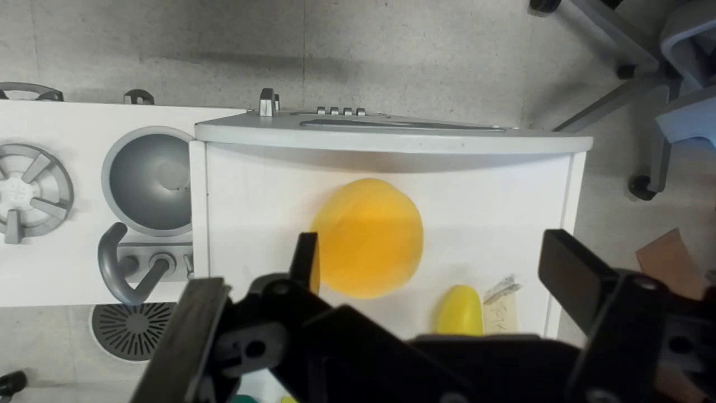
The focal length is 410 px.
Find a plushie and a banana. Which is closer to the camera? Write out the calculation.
Plushie: at (366, 240), depth: about 21.8 cm
Banana: at (459, 311), depth: about 27.4 cm
Depths: 21.8 < 27.4
Closer to the camera: plushie
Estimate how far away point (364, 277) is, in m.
0.22
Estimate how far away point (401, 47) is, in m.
1.04
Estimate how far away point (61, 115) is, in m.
0.57
